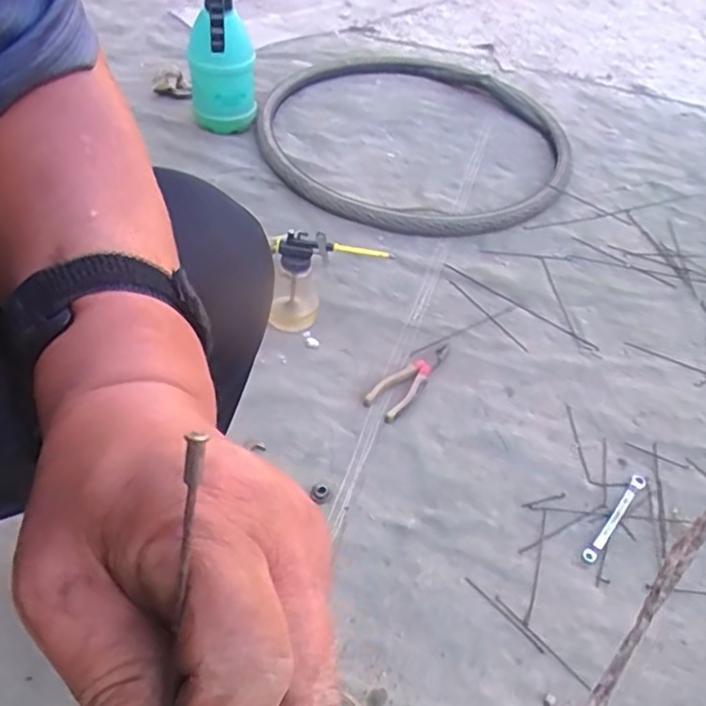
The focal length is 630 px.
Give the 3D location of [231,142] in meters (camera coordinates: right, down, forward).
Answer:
(-0.236, -0.409, 1.219)

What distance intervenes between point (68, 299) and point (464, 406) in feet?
2.249

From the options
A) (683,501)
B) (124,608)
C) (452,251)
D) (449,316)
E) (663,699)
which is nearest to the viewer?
(124,608)

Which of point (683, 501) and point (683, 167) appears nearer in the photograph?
point (683, 501)

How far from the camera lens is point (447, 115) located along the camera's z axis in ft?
4.540

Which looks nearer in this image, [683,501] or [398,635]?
[398,635]

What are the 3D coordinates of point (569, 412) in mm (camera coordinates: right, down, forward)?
(293, 81, 849)

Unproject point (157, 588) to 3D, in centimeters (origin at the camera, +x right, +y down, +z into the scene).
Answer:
(-4.5, 5.4, 14.4)

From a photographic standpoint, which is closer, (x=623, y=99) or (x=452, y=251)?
(x=452, y=251)

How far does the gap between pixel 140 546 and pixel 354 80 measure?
148.9cm

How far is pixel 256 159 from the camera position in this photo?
3.945 ft

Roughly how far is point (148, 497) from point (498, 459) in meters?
0.697

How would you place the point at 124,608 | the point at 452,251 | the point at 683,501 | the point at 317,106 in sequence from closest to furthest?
the point at 124,608 → the point at 683,501 → the point at 452,251 → the point at 317,106

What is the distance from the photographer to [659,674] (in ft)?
2.094

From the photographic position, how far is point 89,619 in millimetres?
155

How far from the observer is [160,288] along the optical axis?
24.4 cm

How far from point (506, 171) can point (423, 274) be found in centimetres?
34.9

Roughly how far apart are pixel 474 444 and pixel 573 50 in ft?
4.620

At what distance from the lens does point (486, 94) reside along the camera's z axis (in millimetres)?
1405

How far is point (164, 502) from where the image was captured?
0.487ft

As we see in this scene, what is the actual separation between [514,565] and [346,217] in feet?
2.068

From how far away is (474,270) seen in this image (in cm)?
103.0

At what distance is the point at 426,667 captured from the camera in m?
0.642
